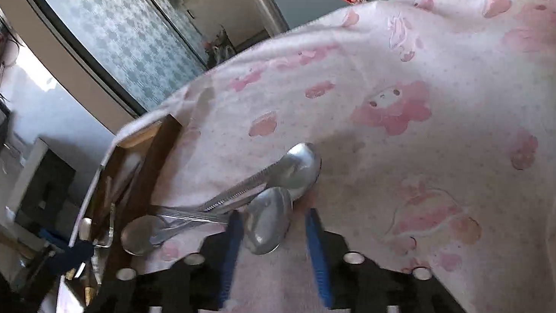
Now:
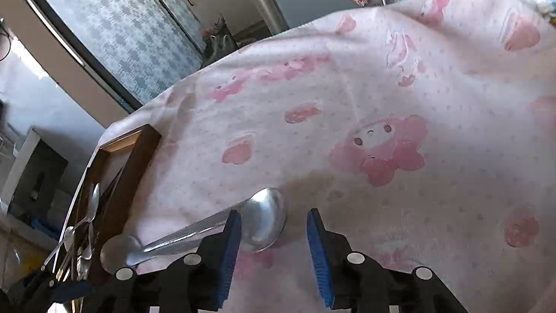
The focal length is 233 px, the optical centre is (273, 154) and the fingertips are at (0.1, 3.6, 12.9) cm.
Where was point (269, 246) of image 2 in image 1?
[307, 191]
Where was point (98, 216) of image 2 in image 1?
[118, 204]
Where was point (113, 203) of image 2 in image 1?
[135, 189]
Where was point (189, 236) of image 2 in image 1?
[220, 203]
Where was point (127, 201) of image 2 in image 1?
[150, 185]
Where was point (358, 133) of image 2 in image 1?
[372, 98]
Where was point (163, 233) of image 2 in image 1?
[190, 206]
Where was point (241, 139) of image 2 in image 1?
[265, 115]
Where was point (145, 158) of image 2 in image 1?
[166, 147]
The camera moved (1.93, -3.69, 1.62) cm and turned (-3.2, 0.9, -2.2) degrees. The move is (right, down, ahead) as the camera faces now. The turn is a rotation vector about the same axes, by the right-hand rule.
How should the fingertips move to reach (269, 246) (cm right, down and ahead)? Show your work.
Match in image 1: (307, 191)
Lens distortion: small
Without the rotation = (307, 191) rotated by (3.2, -0.9, 2.2) degrees = (302, 179)
Parallax in y = 179 - 246 = -67 px
Pixels from centre = 179 - 154 = 25 px
Depth = (focal length * move down - pixels from centre * move ahead) / parallax = (233 * (-3.69) - 25 * 1.62) / (-67) = (-859.77 - 40.5) / (-67) = -900.27 / (-67) = 13.4 cm
Right of the camera ≈ -0.2 cm
Down from the camera ≈ 5.6 cm
From the fingertips = (right, down, depth) - fingertips = (-0.2, 5.6, 13.4) - (0.1, 3.6, 12.9) = (-0.3, 2.0, 0.5) cm
If I closed now, would that point be between the fingertips? no
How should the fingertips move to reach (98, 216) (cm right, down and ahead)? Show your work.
Match in image 1: (118, 204)
Lens distortion: too large to triangulate
Estimated depth ≈ 21.9 cm
Right of the camera ≈ -21.6 cm
Down from the camera ≈ 7.7 cm
From the fingertips = (right, down, depth) - fingertips = (-21.6, 7.7, 21.9) - (0.1, 3.6, 12.9) = (-21.7, 4.1, 9.0) cm
If I closed now, would that point be between the fingertips? no
